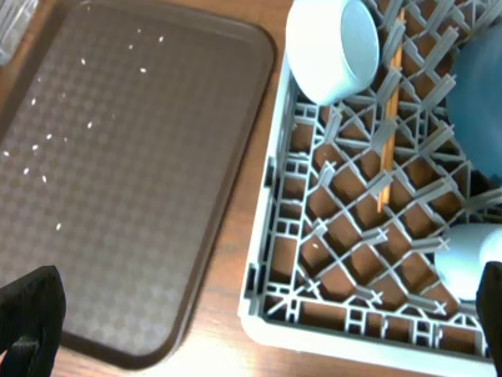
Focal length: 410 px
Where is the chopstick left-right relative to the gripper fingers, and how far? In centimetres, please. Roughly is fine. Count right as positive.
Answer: 13
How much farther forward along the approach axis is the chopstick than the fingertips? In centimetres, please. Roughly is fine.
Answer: 36
